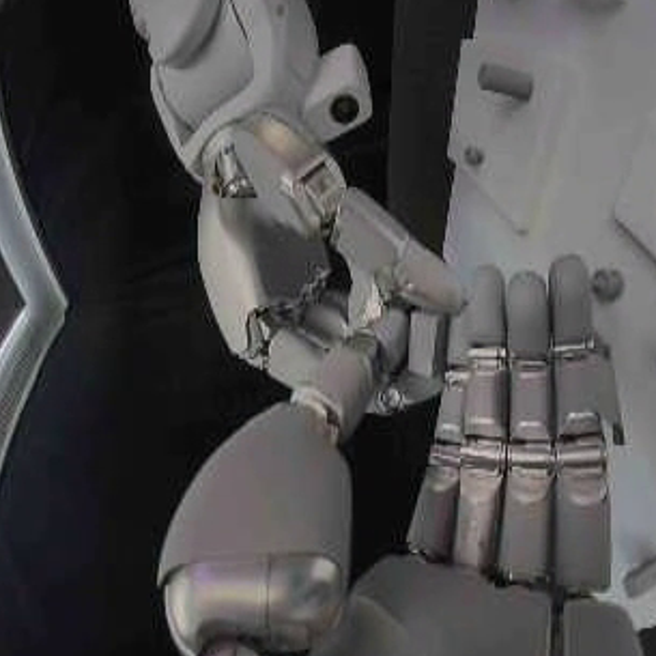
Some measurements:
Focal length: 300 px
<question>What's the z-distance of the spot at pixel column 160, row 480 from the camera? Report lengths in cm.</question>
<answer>The spot at pixel column 160, row 480 appears at a camera distance of 68.0 cm.</answer>
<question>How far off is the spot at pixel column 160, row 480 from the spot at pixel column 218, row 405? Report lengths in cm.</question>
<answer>The direct distance between the spot at pixel column 218, row 405 and the spot at pixel column 160, row 480 works out to 23.1 cm.</answer>
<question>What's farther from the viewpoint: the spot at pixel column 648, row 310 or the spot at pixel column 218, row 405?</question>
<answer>Of the spot at pixel column 648, row 310 and the spot at pixel column 218, row 405, the camera is farther from the spot at pixel column 218, row 405.</answer>
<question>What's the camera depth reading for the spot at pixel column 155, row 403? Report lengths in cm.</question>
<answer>The spot at pixel column 155, row 403 is at a depth of 84.1 cm.</answer>
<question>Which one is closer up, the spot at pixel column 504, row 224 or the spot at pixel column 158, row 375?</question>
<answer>In the comparison between the spot at pixel column 504, row 224 and the spot at pixel column 158, row 375, the closer to the camera is the spot at pixel column 504, row 224.</answer>
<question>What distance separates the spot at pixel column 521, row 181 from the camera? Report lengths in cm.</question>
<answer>In this image, the depth of the spot at pixel column 521, row 181 is roughly 16.7 cm.</answer>
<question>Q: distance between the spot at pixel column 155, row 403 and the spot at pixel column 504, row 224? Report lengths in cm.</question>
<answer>From the spot at pixel column 155, row 403 to the spot at pixel column 504, row 224 it is 96.7 cm.</answer>
